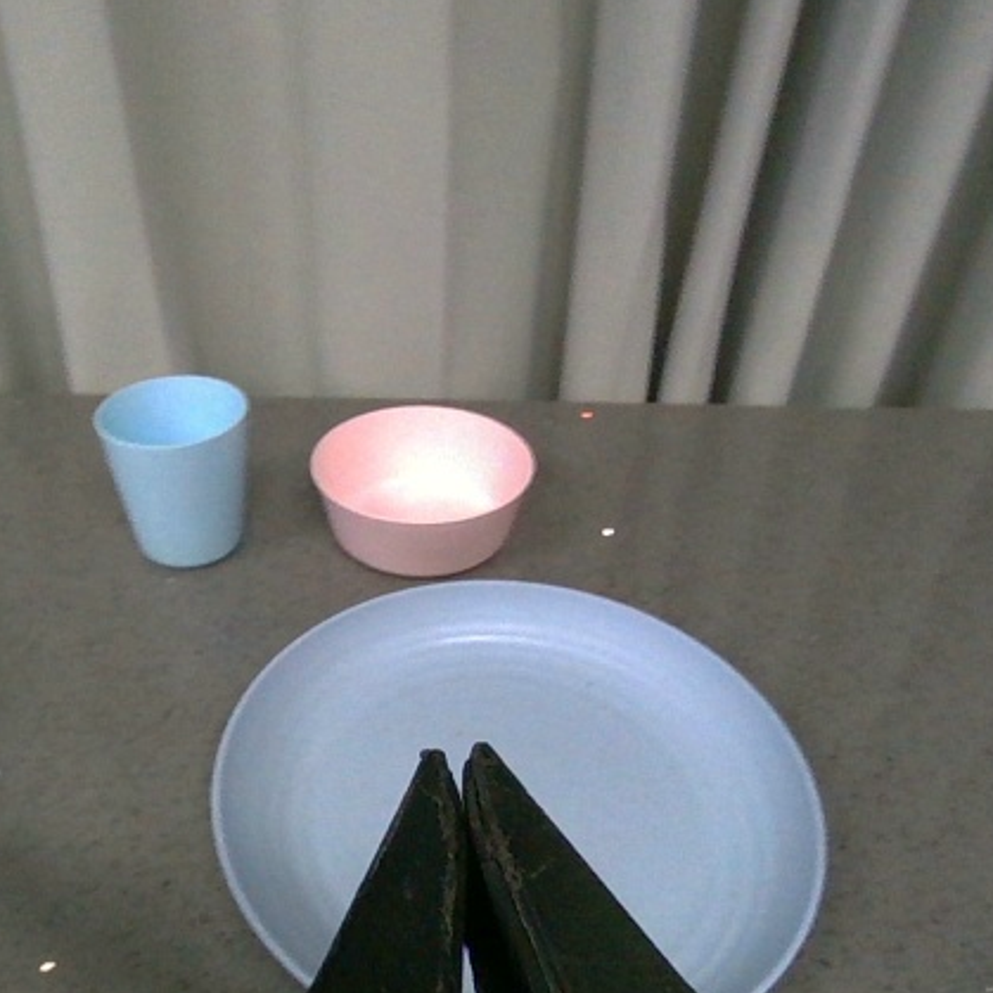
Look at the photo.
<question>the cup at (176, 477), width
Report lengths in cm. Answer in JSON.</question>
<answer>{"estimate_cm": 6.7}</answer>
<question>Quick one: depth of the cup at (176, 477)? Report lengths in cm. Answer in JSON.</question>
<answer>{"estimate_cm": 46.1}</answer>
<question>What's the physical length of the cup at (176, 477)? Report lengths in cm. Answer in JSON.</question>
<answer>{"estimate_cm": 10.2}</answer>
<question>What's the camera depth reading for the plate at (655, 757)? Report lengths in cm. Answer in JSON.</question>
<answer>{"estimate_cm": 38.6}</answer>
